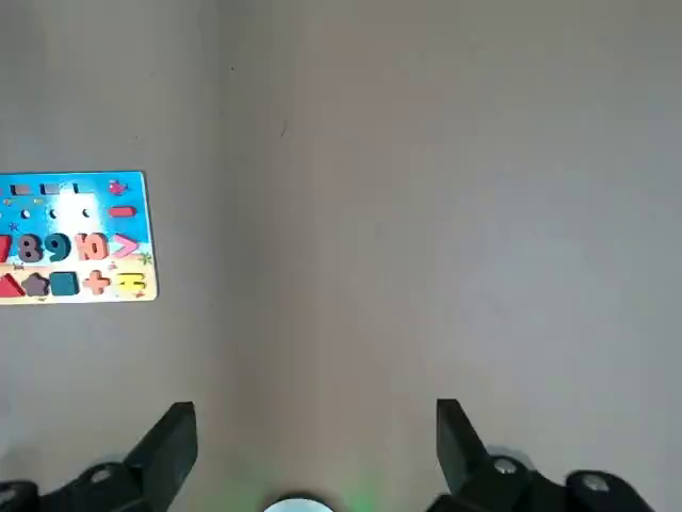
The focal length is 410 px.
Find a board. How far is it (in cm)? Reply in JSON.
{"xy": [75, 238], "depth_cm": 55.7}
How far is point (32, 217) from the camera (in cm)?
55.2
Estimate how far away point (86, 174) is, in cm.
54.3
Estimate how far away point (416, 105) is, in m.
0.54
